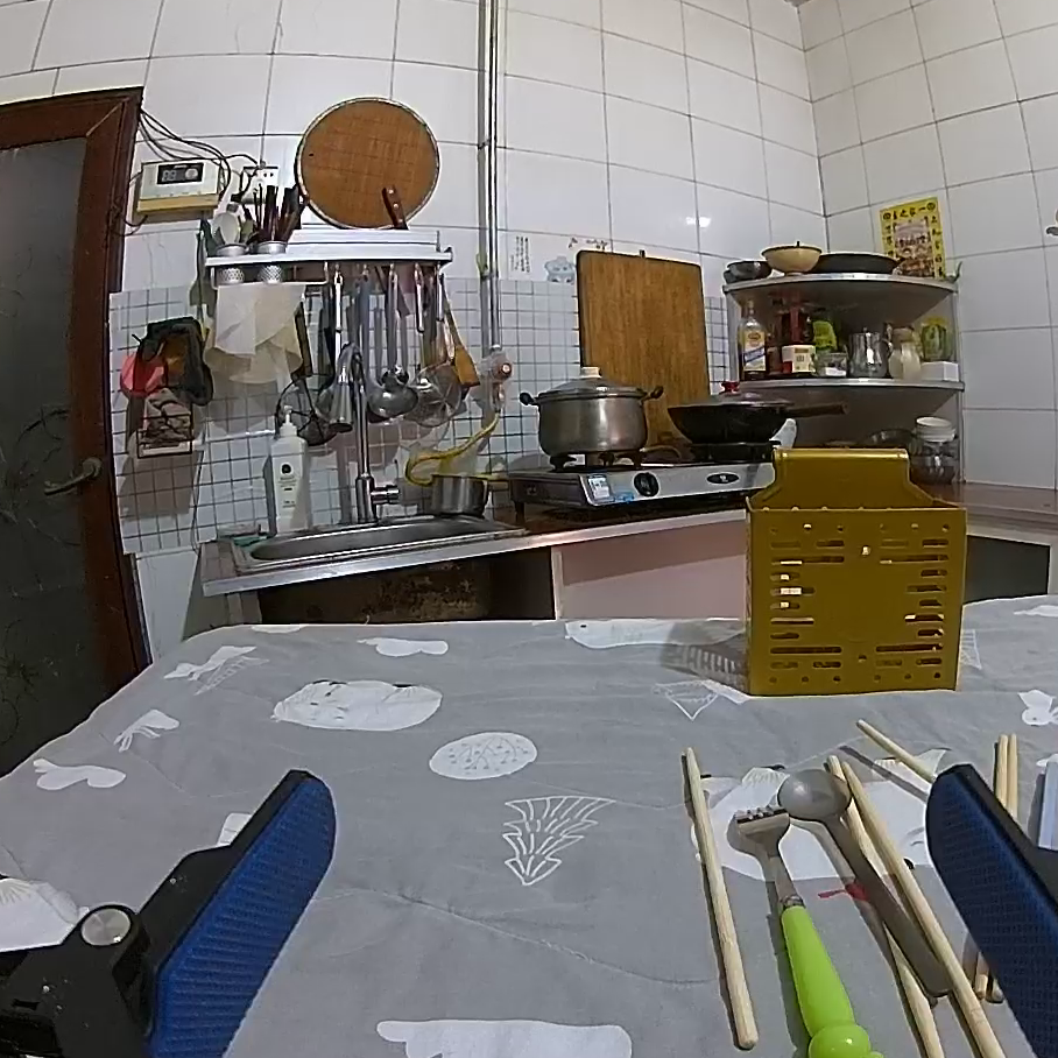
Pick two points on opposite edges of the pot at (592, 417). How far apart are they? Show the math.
Actual size: about 24.2 cm
Opposite edges: (538, 420), (647, 405)
Size in pixels = sqrt((647 - 538)^2 + (420 - 405)^2) = 110 px
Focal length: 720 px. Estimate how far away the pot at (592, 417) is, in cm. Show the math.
Depth = focal length * actual size / size in pixels = 720 * 24.2 / 110 = 158.4 cm
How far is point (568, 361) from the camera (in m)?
1.883
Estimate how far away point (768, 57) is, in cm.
213.8
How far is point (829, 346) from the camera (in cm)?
212.4
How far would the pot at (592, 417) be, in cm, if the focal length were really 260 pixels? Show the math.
Depth = focal length * actual size / size in pixels = 260 * 24.2 / 110 = 57.2 cm
